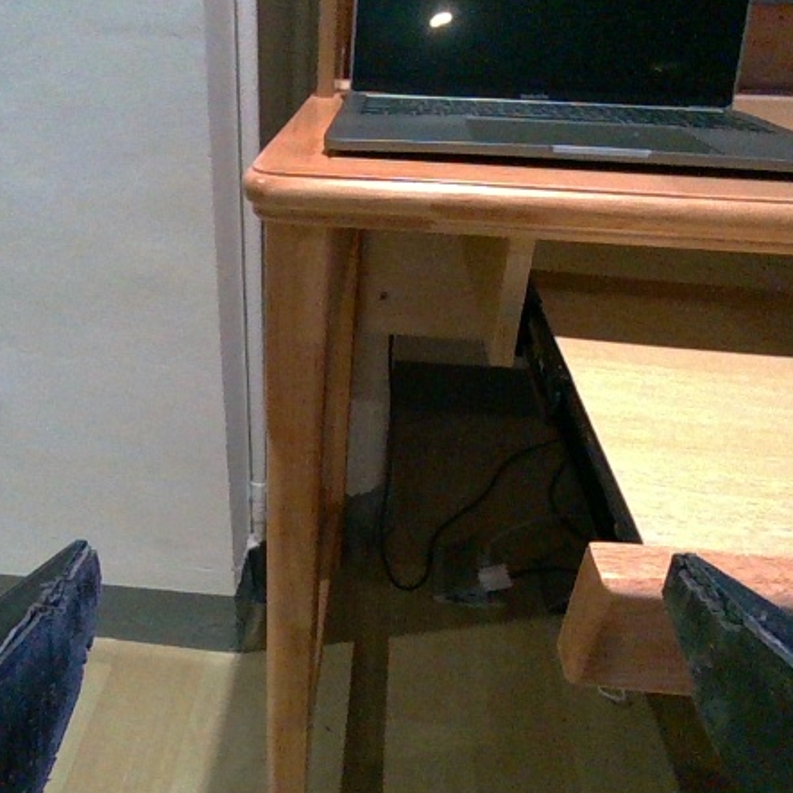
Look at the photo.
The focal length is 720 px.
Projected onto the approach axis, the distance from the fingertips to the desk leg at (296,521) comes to 32 cm.
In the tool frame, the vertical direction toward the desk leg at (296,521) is down.
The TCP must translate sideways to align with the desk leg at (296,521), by 2 cm to the left.
